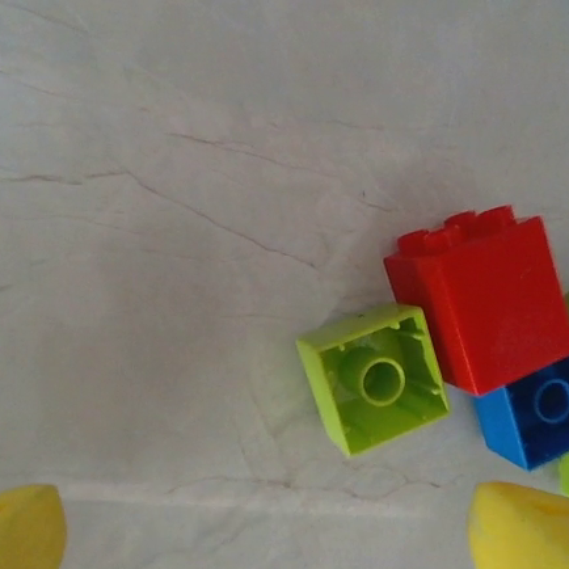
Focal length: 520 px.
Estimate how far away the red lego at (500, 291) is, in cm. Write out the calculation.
Actual size ~ 3.4 cm
Endpoints: (428, 320), (555, 271)
Size in pixels = sqrt((555 - 428)**2 + (320 - 271)**2) = 136 px
Depth = focal length * actual size / size in pixels = 520 * 3.4 / 136 = 13.0 cm
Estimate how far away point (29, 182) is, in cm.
13.5
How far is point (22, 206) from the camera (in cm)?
13.5
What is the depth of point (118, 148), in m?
0.14
